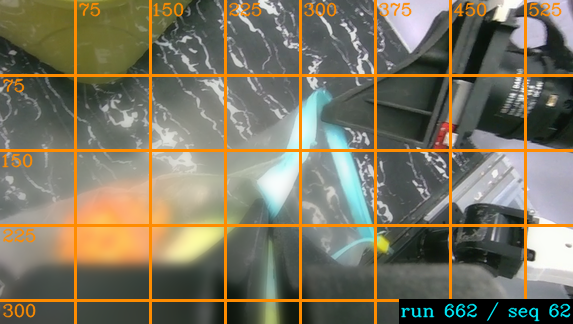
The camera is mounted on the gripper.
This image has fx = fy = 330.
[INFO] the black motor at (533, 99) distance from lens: 215 millimeters
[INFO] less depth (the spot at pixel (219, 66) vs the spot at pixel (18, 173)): the spot at pixel (18, 173)
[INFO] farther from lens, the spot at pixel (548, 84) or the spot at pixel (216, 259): the spot at pixel (548, 84)
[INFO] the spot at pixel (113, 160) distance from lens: 371 millimeters
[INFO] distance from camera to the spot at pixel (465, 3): 211 millimeters
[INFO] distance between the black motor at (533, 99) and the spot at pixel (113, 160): 398 millimeters
